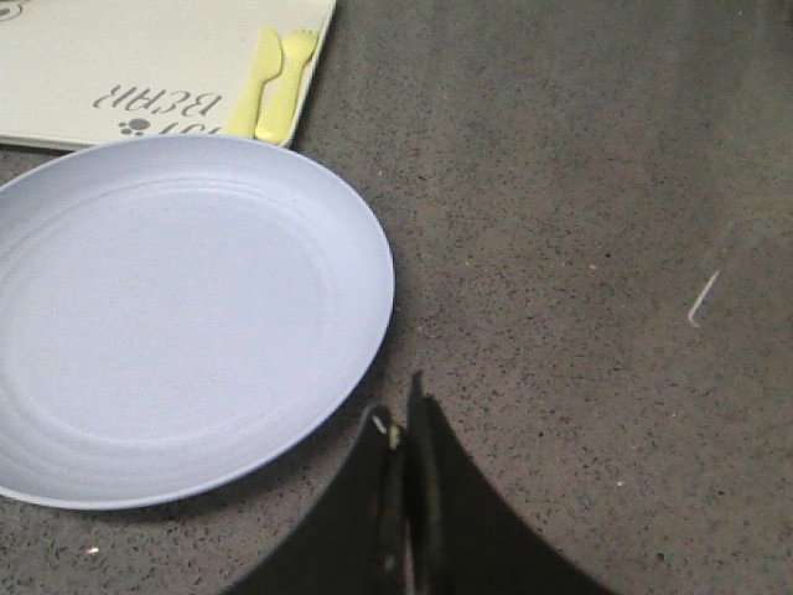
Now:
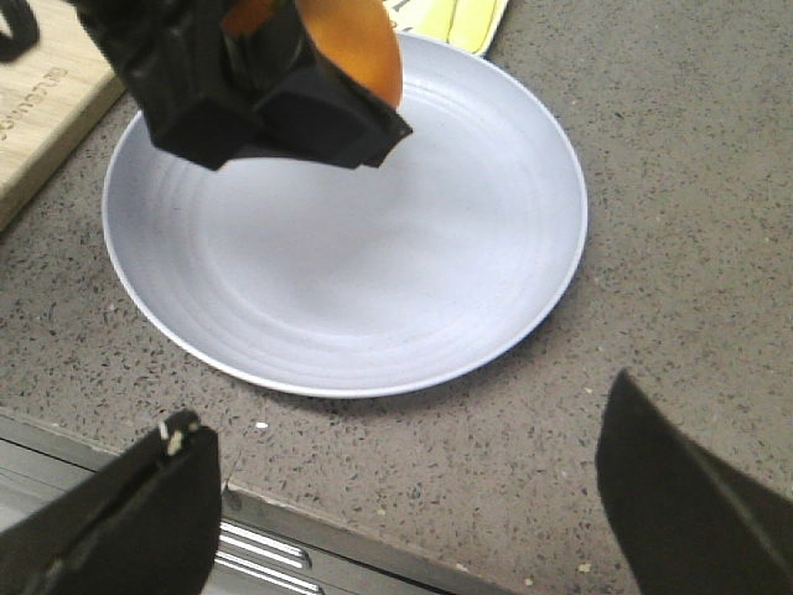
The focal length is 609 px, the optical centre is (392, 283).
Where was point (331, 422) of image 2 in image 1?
[168, 529]
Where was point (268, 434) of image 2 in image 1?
[100, 558]
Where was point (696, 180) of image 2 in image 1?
[496, 223]
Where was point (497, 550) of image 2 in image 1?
out of view
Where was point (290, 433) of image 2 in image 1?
[124, 551]
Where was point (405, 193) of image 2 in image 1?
[227, 283]
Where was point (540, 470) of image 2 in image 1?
hidden
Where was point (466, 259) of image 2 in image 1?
[293, 334]
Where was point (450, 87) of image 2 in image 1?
[258, 176]
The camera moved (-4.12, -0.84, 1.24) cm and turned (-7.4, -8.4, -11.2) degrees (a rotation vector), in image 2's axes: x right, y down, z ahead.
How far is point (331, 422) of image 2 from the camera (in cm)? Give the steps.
In image 1: (168, 529)
Lens distortion: small
Corrected for the turn = (168, 529) rotated by (7.4, 8.4, 11.2) degrees = (239, 398)
Parallax in x = 239 - 331 = -92 px
Pixels from centre = 239 - 392 = -153 px
Depth = (focal length · move right - pixels from centre · move ahead) / parallax = (609 · (-4.12) - (-153) · 1.24) / (-92) = (-2509.08 - (-189.72)) / (-92) = -2319.36 / (-92) = 25.2 cm
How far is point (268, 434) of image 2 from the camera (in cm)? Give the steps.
In image 1: (100, 558)
Lens distortion: small
Corrected for the turn = (100, 558) rotated by (7.4, 8.4, 11.2) degrees = (177, 409)
Parallax in x = 177 - 268 = -91 px
Pixels from centre = 177 - 392 = -215 px
Depth = (focal length · move right - pixels from centre · move ahead) / parallax = (609 · (-4.12) - (-215) · 1.24) / (-91) = (-2509.08 - (-266.6)) / (-91) = -2242.48 / (-91) = 24.6 cm
